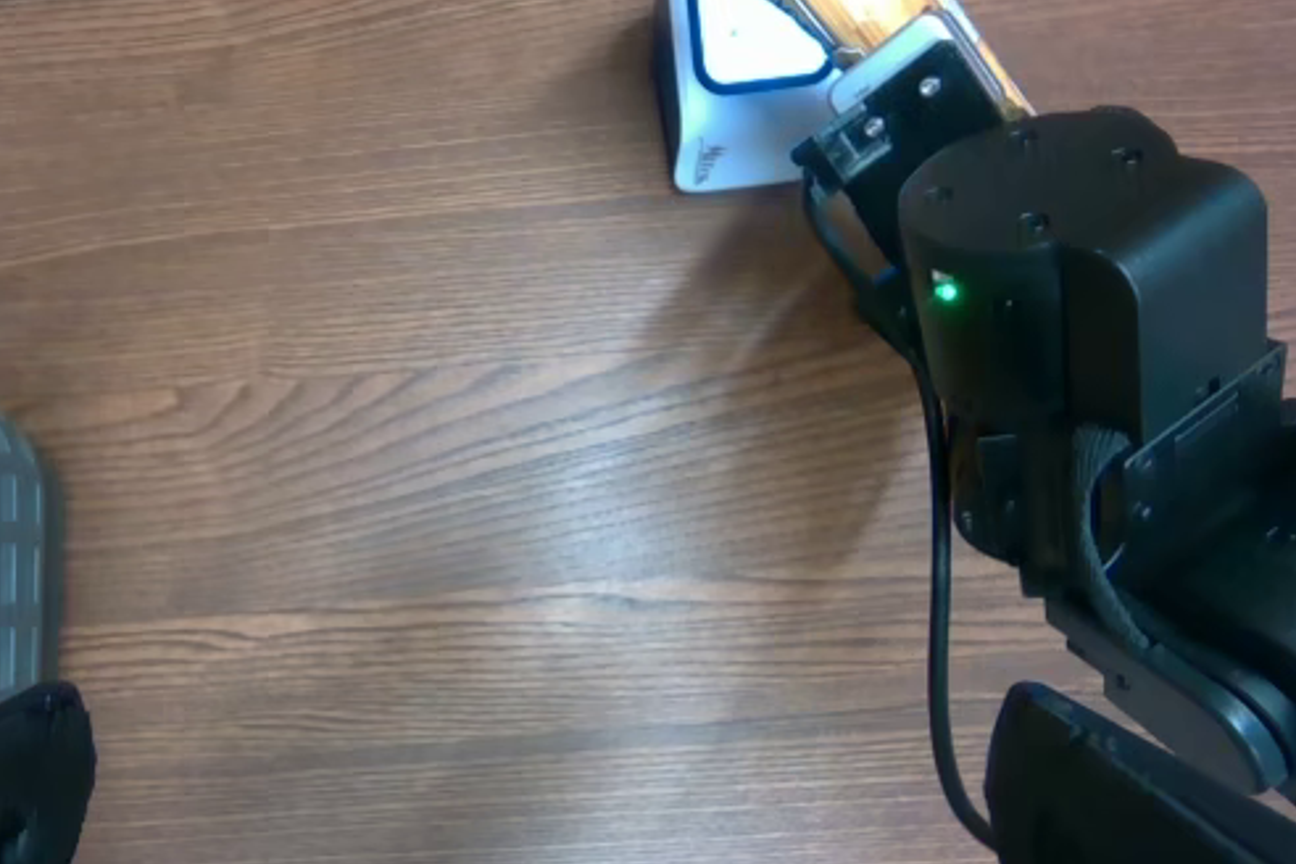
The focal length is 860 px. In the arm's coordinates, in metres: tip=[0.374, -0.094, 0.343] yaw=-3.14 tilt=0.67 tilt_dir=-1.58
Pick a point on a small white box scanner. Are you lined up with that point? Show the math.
Small white box scanner: pixel (733, 59)
Going straight down, the gripper lands at: (517, 644)
Offset right in the image: about 0.104 m
Offset up in the image: about 0.288 m
Image right, in the arm's axes = (cos(yaw), sin(yaw)) = (cos(-3.14), sin(-3.14)) = (-1.000, -0.002)
Image up, in the arm's axes = (-sin(yaw), cos(yaw)) = (0.002, -1.000)
Move = offset right * image right + offset up * image up = 0.104 * (-1.000, -0.002) + 0.288 * (0.002, -1.000) = (-0.103, -0.288) m
New position = tip + move = (0.374, -0.094) + (-0.103, -0.288) = (0.271, -0.382) m
Length of the move = sqrt((-0.103)^2 + (-0.288)^2) = 0.306 m
Lined up (within 0.02 m)? 0.306 >= 0.02, so no
